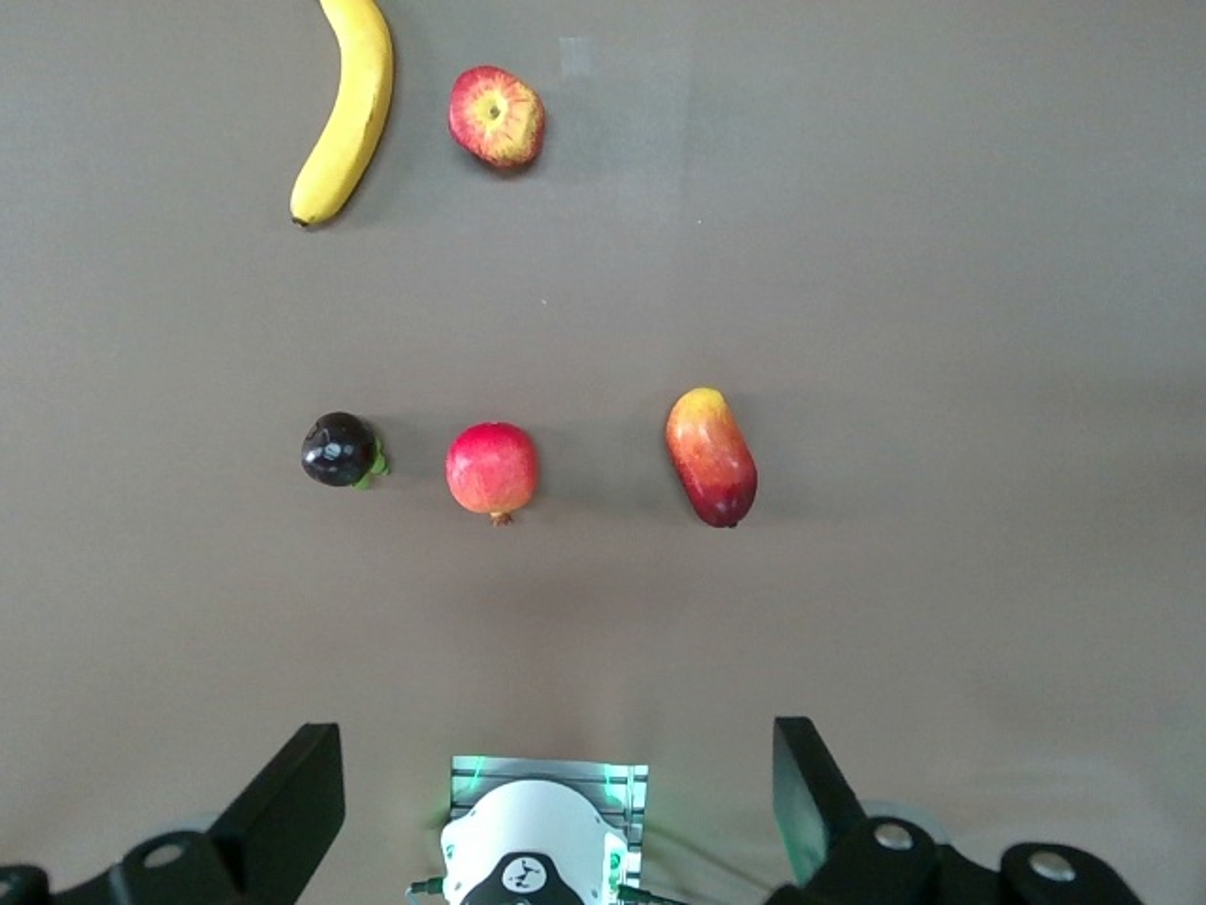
1. If the image were rotated 180 degrees, which side of the dark-red-and-yellow oval fruit @ column 711, row 459 would the apple be on, right or left? Answer in JSON.
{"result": "right"}
2. After flipping this image so top swaps with bottom, is the small dark purple fruit @ column 342, row 451 on the left or right? Answer in JSON.
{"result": "left"}
3. Scanning the image left to right, which of the dark-red-and-yellow oval fruit @ column 711, row 459 or the pomegranate would the arm reach last? Answer in JSON.
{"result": "the dark-red-and-yellow oval fruit"}
4. If this image were a map with north pointing up, which of the banana or the pomegranate would lie further north? Answer in JSON.
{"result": "the banana"}
